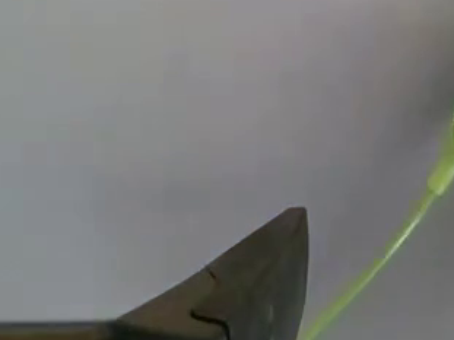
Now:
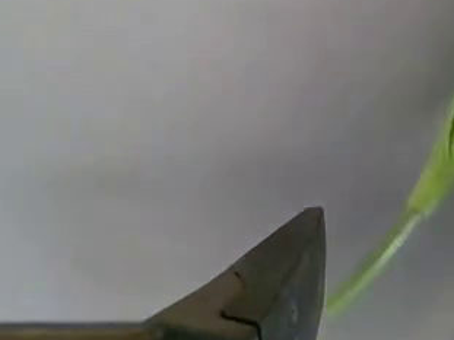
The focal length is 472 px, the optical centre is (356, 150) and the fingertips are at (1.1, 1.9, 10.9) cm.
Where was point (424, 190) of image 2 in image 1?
[437, 173]
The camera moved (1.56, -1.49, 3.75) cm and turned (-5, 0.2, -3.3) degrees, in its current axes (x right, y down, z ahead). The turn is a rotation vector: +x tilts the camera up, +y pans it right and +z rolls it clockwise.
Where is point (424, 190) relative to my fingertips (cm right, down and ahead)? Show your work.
Match in image 1: (437, 173)
Lens distortion: small
Corrected for the turn = (437, 173) rotated by (5, -0.2, 3.3) degrees = (435, 136)
Disparity in y = 136 - 190 = -54 px
Pixels from centre = 136 - 150 = -14 px
Depth = (focal length * move down - pixels from centre * move ahead) / disparity = (472 * (-1.49) - (-14) * 3.75) / (-54) = (-703.28 - (-52.5)) / (-54) = -650.78 / (-54) = 12.1 cm
Right of the camera = (x - centre x) * depth / focal length = (424 - 356) * 12.1 / 472 = 1.7 cm
Down from the camera = (y - centre y) * depth / focal length = (190 - 150) * 12.1 / 472 = 1.0 cm
From the fingertips = (right, down, depth) - fingertips = (1.7, 1.0, 12.1) - (1.1, 1.9, 10.9) = (0.6, -0.9, 1.2) cm
Between the fingers? maybe
